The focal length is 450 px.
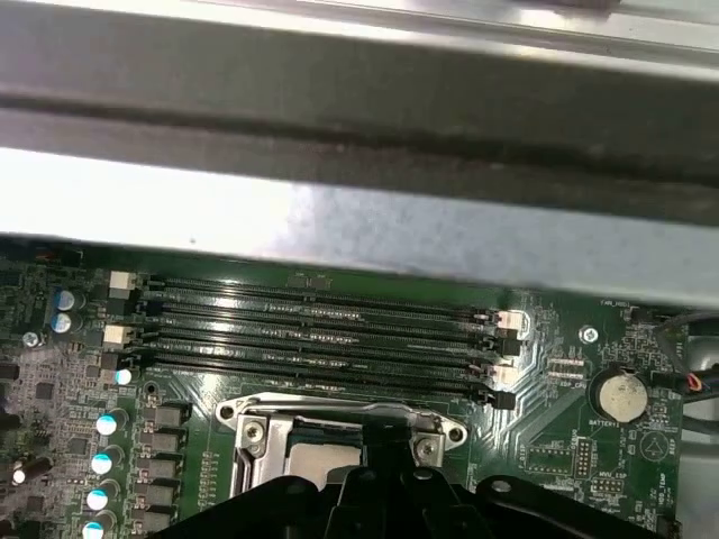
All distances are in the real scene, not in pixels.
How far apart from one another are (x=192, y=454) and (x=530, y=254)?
180 mm

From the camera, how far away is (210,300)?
18.1 centimetres

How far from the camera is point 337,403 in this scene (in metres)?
0.181

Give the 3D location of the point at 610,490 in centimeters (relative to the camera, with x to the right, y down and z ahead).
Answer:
(10.6, 9.0, 18.4)

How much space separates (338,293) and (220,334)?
0.050m

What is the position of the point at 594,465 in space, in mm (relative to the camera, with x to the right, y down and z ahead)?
(99, 80, 184)

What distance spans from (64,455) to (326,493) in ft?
0.428

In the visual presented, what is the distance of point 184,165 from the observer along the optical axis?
36 mm

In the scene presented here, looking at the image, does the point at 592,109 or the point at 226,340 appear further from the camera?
the point at 226,340

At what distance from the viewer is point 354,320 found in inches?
7.17

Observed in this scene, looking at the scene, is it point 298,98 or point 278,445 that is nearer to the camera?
point 298,98

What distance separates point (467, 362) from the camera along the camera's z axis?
0.181m

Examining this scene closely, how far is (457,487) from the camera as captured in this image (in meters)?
0.113

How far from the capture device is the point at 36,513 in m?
0.177

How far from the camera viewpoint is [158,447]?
17.3 centimetres

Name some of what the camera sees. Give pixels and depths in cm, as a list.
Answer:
- grey case wall (360, 226): 3.6 cm
- cover (256, 447): 17.8 cm
- cpu (321, 459): 17.3 cm

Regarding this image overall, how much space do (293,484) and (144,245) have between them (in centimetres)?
8.7

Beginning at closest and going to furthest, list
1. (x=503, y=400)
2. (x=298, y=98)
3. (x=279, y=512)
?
(x=298, y=98)
(x=279, y=512)
(x=503, y=400)
